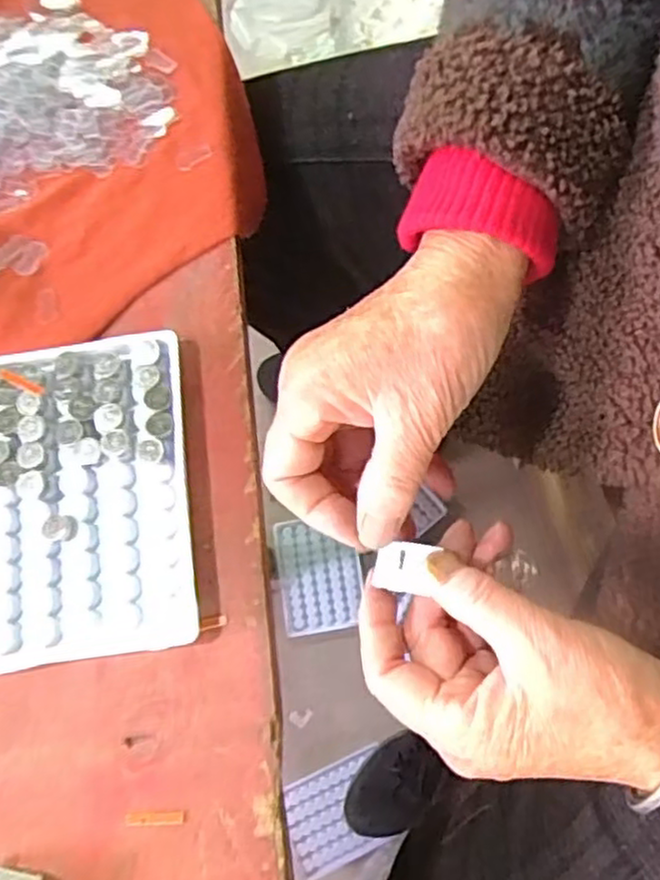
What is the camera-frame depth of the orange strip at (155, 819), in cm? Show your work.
Opposite edges: (126, 819), (186, 818)
Actual size across the view ~ 2.3 cm
Apparent size = sqrt((186 - 126)**2 + (819 - 818)**2) = 60 px
Focal length ~ 720 px
Distance from the camera = focal length * actual size / apparent size = 720 * 2.3 / 60 = 27.6 cm
